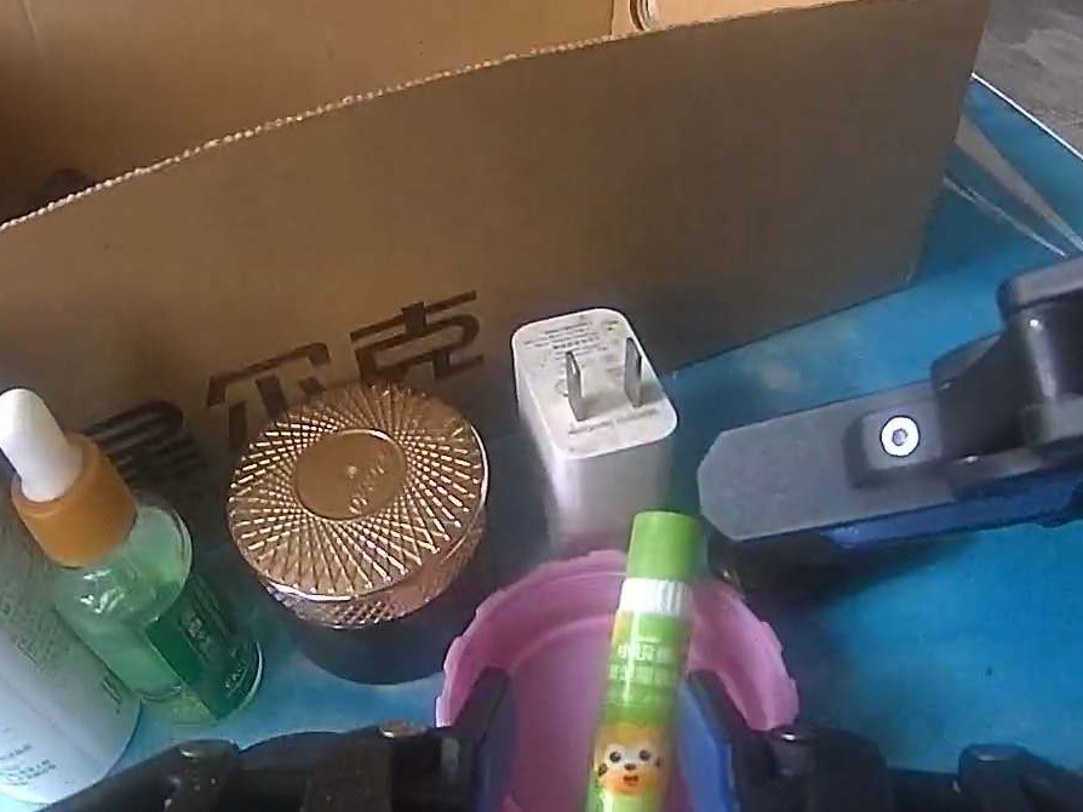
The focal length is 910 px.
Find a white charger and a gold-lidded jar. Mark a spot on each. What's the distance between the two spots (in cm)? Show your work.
White charger: pixel (597, 415), depth ≈ 19.3 cm
Gold-lidded jar: pixel (355, 497), depth ≈ 18.3 cm
Offset across the image ≈ 5.3 cm
Depth offset = 19.3 - 18.3 = 1.0 cm
Straight-line distance = √(offset across the image² + depth offset²) = √(5.3² + 1.0²) = 5.4 cm
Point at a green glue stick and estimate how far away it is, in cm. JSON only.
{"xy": [637, 798], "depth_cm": 14.2}
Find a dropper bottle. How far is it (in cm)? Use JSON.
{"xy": [126, 590], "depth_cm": 15.7}
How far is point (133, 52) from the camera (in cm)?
29.9
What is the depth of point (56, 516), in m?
0.138
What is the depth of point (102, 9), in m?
0.280
